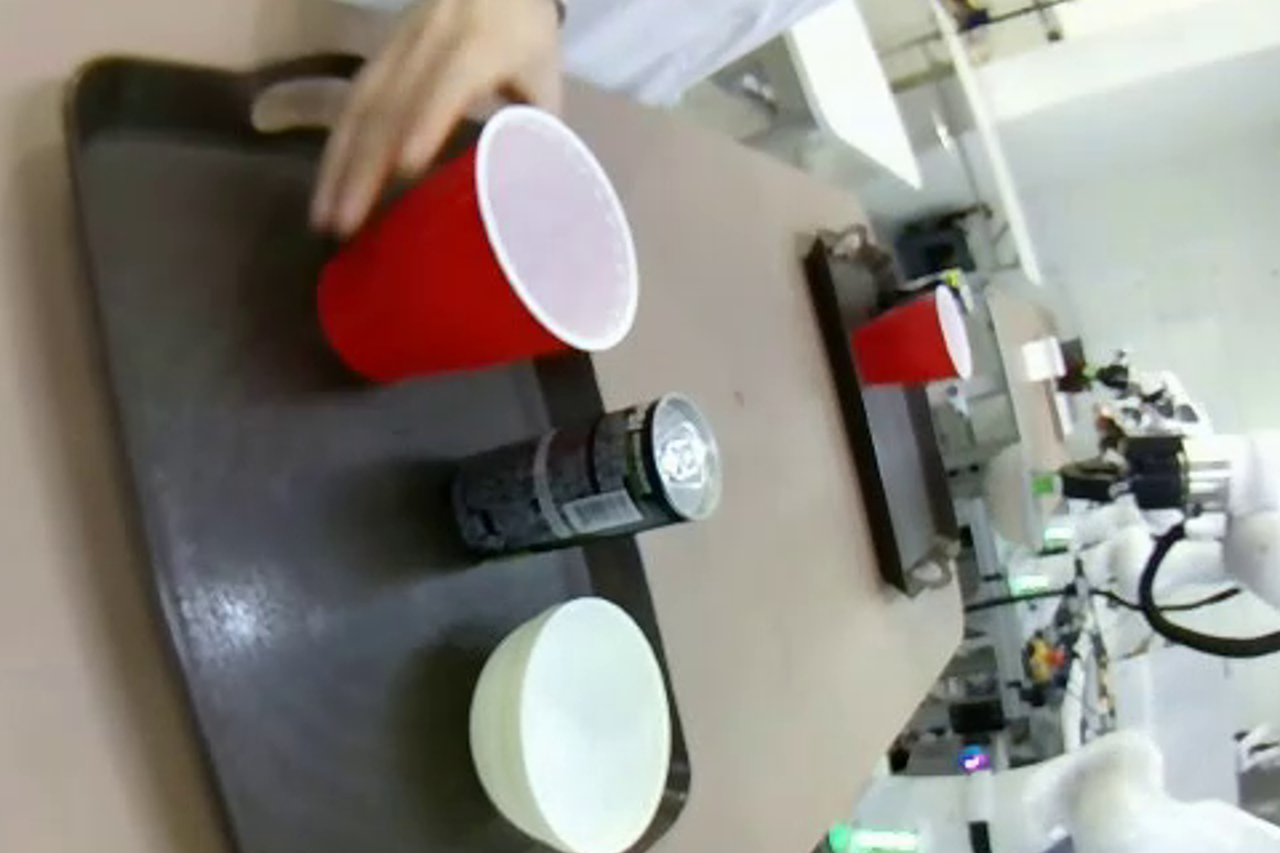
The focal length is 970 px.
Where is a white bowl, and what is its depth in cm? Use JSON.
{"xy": [572, 707], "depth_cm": 40.4}
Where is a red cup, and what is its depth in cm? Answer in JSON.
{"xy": [502, 259], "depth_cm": 32.0}
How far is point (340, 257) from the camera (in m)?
0.385
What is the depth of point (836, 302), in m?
0.923
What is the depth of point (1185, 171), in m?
3.921
